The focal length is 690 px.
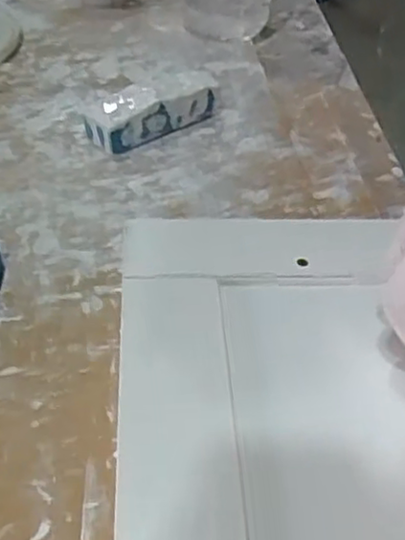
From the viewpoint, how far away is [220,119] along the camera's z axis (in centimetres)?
39.4

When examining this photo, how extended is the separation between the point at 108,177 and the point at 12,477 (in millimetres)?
174

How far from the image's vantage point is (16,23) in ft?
1.579

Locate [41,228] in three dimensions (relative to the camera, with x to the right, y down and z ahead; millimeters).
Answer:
(-75, -19, 322)

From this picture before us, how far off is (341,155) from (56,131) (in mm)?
153

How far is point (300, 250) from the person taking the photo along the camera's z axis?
294mm

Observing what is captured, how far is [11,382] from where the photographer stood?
0.824 ft

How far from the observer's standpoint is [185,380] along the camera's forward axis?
240mm

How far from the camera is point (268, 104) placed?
411 millimetres

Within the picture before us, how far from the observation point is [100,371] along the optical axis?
0.256 metres

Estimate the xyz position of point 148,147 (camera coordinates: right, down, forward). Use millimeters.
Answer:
(-28, -64, 372)

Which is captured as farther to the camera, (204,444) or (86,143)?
(86,143)

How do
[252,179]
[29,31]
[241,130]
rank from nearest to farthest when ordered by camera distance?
[252,179], [241,130], [29,31]

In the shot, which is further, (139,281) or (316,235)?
(316,235)

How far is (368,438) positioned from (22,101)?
0.284m

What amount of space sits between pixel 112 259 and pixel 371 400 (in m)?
0.127

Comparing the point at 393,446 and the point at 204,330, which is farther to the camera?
the point at 204,330

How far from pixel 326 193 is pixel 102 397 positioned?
0.161 meters

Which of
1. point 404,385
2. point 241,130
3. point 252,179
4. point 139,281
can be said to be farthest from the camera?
point 241,130

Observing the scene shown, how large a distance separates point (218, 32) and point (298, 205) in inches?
7.79

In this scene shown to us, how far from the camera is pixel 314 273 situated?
0.284 meters

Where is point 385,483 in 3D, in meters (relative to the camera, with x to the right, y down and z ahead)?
(0.058, 0.068, 0.215)

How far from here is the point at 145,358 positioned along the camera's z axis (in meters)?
0.246
